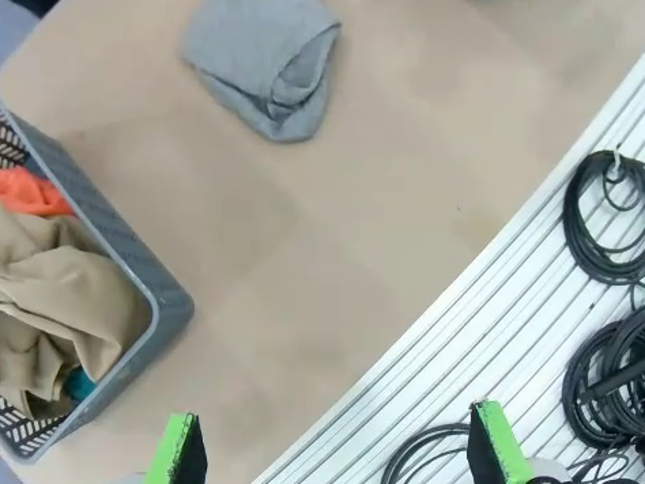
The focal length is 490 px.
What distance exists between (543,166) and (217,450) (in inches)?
17.92

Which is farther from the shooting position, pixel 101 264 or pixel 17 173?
pixel 17 173

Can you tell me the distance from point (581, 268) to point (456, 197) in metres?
0.264

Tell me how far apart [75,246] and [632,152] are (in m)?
0.717

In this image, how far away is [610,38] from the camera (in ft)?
1.614

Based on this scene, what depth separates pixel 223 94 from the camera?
0.496 m

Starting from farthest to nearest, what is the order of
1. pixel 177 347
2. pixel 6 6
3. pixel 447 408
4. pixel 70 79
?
1. pixel 6 6
2. pixel 447 408
3. pixel 70 79
4. pixel 177 347

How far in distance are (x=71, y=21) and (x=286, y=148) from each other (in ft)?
1.111

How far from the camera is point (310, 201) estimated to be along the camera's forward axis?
494mm

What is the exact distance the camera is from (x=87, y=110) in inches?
20.37

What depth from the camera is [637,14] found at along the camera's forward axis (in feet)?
1.616

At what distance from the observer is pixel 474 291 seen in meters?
0.617

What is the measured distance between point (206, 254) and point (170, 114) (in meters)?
0.159

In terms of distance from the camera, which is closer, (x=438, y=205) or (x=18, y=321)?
(x=18, y=321)

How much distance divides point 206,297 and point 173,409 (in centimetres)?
12.6

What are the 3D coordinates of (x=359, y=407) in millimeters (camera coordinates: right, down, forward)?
(49, 212, 611)

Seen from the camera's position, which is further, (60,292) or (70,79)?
(70,79)

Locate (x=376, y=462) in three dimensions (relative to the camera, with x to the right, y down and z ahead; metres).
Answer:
(0.072, 0.290, 0.604)

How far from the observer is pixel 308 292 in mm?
486

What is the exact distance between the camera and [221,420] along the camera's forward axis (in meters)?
0.480

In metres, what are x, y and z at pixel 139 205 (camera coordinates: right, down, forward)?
(-0.195, -0.040, 0.504)

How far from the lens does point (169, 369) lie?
1.600 ft

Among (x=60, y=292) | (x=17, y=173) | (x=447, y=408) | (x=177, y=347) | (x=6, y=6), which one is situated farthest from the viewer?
(x=6, y=6)
